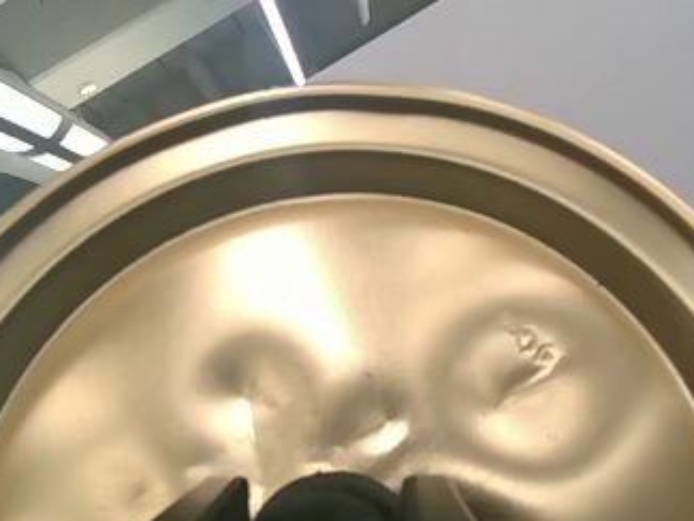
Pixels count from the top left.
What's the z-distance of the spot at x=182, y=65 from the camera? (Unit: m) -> 3.01 m
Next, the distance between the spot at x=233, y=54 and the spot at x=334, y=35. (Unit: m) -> 0.43 m
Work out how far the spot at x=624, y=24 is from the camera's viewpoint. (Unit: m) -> 0.45 m
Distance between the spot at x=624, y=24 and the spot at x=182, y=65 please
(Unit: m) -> 2.72 m
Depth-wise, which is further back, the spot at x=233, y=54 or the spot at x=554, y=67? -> the spot at x=233, y=54
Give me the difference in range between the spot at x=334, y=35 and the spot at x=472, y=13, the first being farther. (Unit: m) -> 2.80 m
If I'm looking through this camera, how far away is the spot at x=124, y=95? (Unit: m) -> 3.02 m
